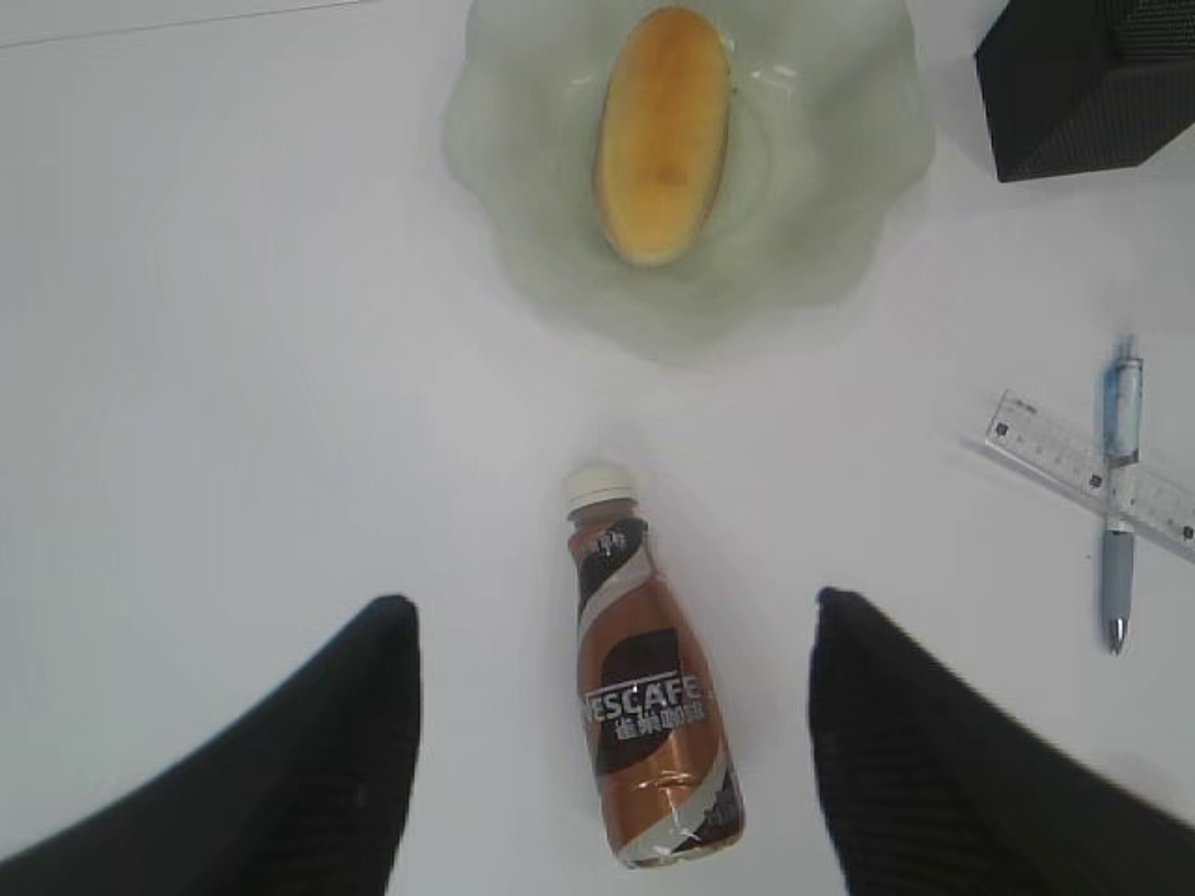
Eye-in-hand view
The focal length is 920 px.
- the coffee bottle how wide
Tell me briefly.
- That'd be about 55 mm.
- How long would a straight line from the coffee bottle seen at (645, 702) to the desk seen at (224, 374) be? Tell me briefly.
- That's roughly 259 mm.
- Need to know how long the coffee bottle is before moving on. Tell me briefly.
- close to 163 mm
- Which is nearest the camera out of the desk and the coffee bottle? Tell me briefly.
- Closer: the coffee bottle
